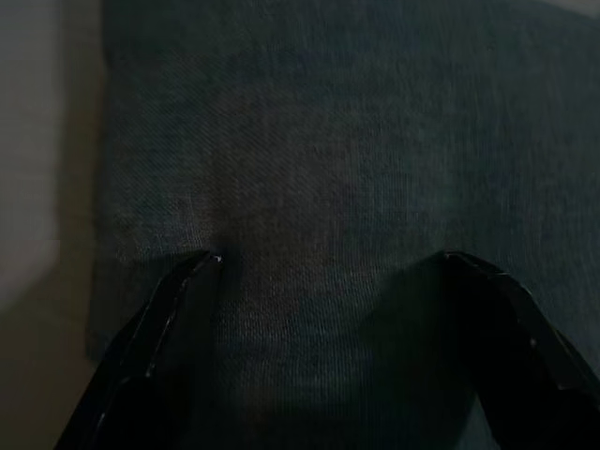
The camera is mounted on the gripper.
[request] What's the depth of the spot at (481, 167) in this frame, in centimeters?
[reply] 10.9 centimeters
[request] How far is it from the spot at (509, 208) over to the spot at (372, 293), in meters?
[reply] 0.048 meters
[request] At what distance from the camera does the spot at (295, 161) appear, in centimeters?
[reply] 10.1 centimeters
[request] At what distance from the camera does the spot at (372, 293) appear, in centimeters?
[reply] 10.0 centimeters
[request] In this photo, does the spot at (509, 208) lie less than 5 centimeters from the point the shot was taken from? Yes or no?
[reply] no
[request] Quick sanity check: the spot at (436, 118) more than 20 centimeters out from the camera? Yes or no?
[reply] no
